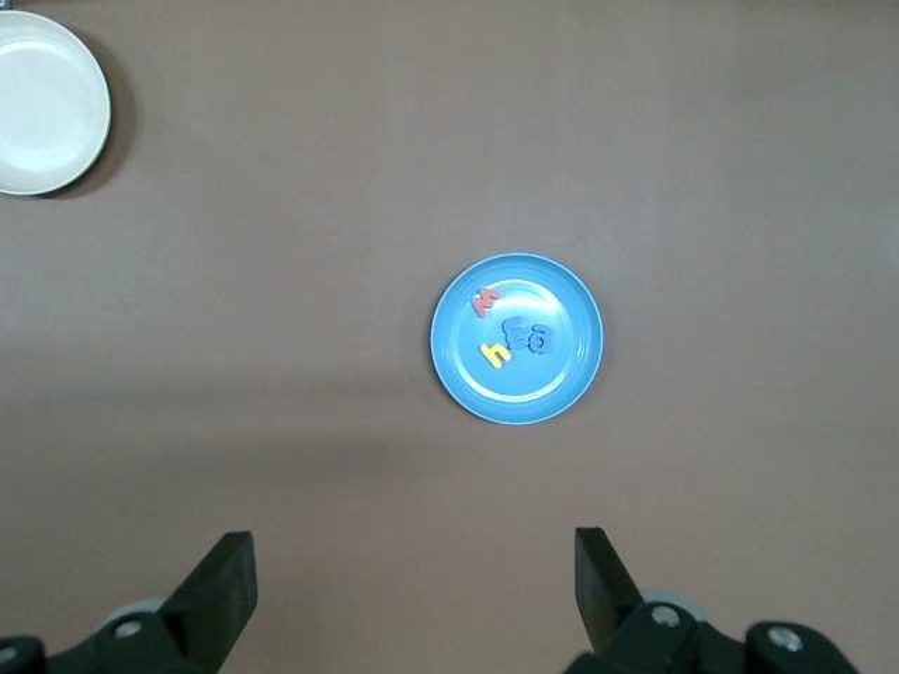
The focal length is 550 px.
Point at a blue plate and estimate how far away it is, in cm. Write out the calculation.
Pixel: (516, 329)
Edge pixels: (431, 338), (601, 338)
Size in the image = 601 − 431 = 170 px
Real size ≈ 19.6 cm
Depth = focal length × real size ÷ size in the image = 550 × 19.6 ÷ 170 = 63.4 cm
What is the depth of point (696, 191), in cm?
63.8
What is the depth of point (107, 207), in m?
0.633
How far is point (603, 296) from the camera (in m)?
0.645
